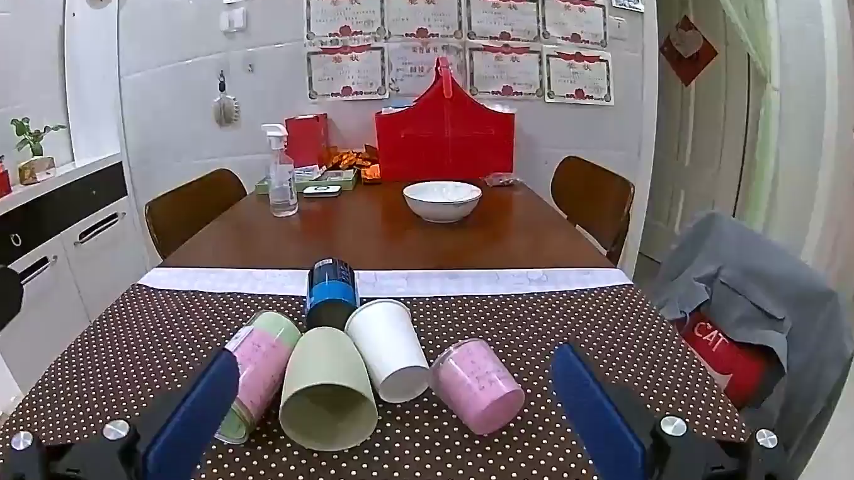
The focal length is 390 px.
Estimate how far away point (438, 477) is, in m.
0.27
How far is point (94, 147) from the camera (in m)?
1.28
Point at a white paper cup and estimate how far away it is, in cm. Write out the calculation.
Position in the image: (383, 332)
Endpoints: (367, 303), (417, 397)
Apparent size = sqrt((417 - 367)**2 + (397 - 303)**2) = 106 px
Physical size ~ 10.6 cm
Depth = focal length * physical size / apparent size = 390 * 10.6 / 106 = 39.0 cm
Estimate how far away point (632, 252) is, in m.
1.44
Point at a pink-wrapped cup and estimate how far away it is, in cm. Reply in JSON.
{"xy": [474, 383], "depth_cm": 29.8}
